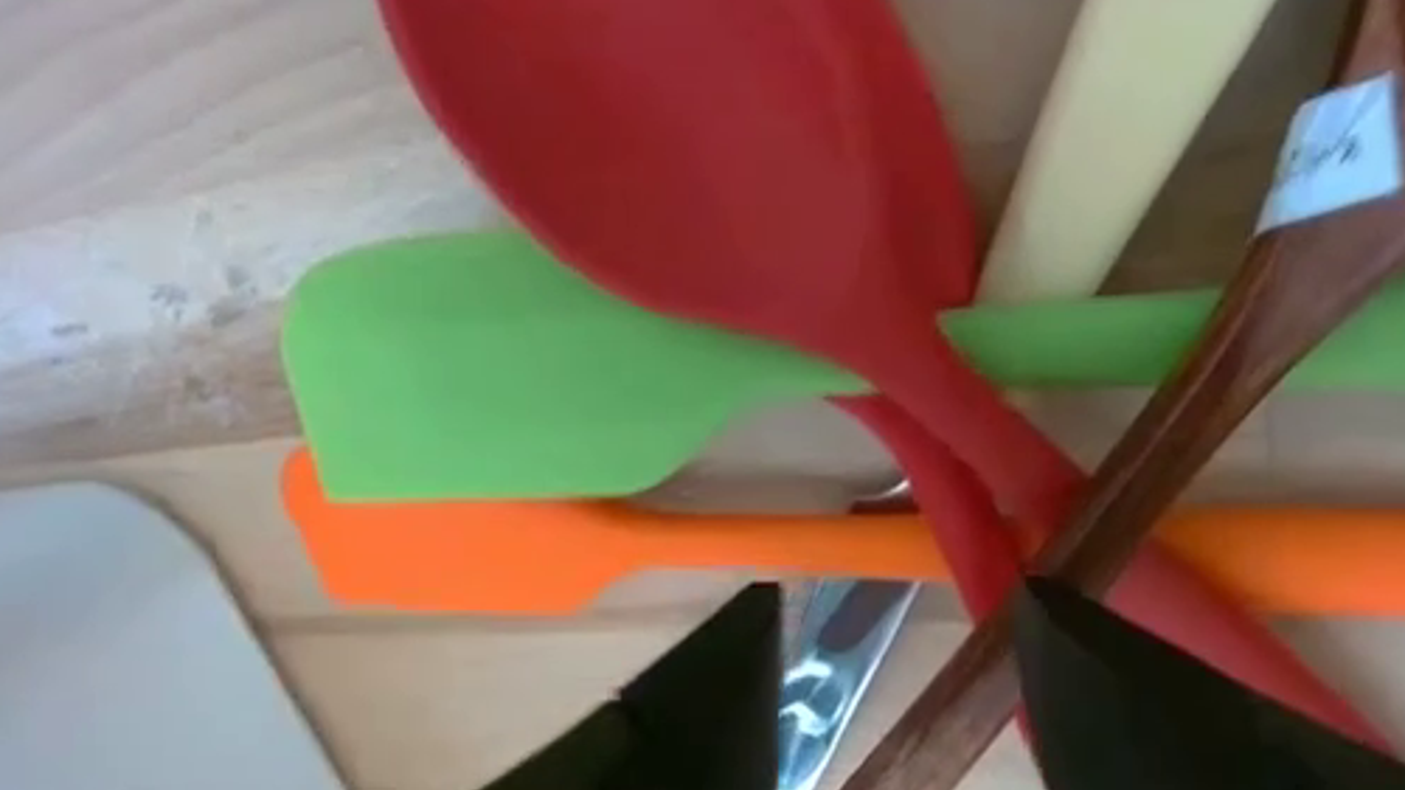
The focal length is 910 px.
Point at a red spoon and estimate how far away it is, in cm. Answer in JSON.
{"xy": [717, 189], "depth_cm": 10.6}
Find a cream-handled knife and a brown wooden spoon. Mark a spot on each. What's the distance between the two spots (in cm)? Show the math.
Cream-handled knife: at (1139, 77), depth ≈ 10.0 cm
Brown wooden spoon: at (1251, 302), depth ≈ 10.0 cm
Difference across the image ≈ 2.8 cm
Depth difference = 10.0 - 10.0 = 0.0 cm
Distance = √(difference across the image² + depth difference²) = √(2.8² + 0.0²) = 2.8 cm
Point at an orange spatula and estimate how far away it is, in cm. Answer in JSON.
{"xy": [746, 549], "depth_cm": 14.7}
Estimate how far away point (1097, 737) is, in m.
0.082
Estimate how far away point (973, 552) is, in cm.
12.0
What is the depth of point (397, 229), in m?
0.147
